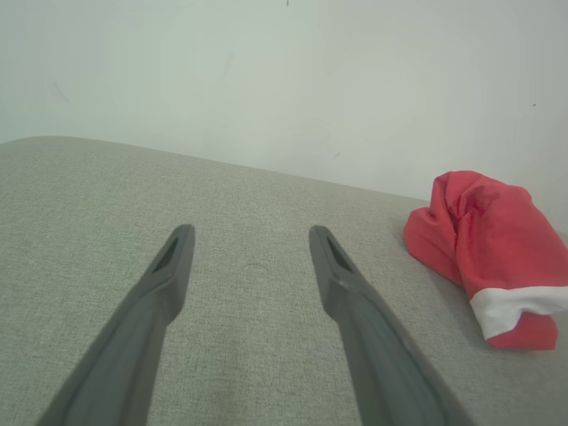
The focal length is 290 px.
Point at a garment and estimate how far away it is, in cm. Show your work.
Position in the image: (481, 235)
Edge pixels: (433, 182), (549, 314)
Apparent size = sqrt((549 - 433)**2 + (314 - 182)**2) = 176 px
Real size ~ 15.6 cm
Depth = focal length * real size / apparent size = 290 * 15.6 / 176 = 25.7 cm
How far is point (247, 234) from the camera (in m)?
0.28
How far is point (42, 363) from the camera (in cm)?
16.1
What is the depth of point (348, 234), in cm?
31.7
